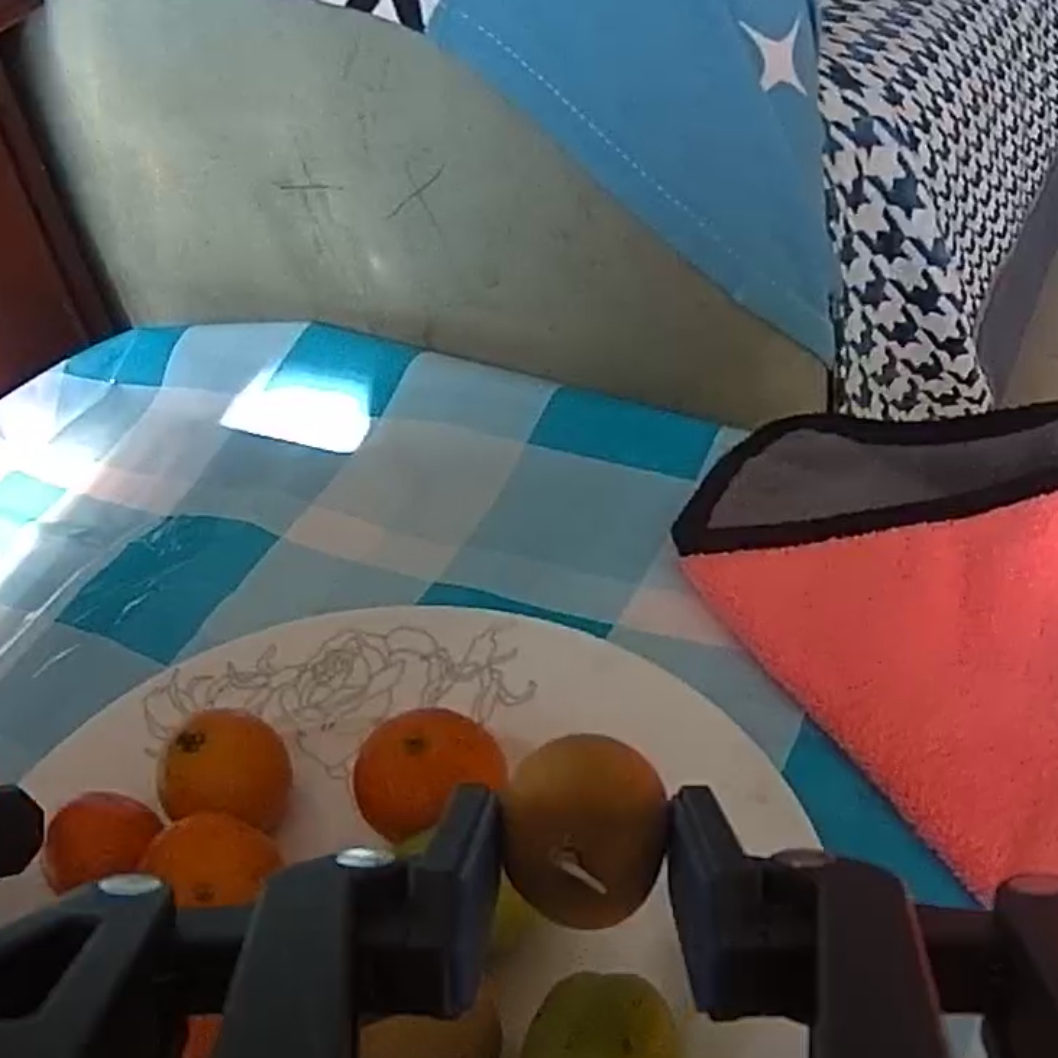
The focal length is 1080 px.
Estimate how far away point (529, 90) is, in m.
0.28
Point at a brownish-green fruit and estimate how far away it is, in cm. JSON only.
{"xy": [586, 817], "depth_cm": 13.3}
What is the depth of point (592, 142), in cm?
28.3
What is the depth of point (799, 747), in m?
0.23
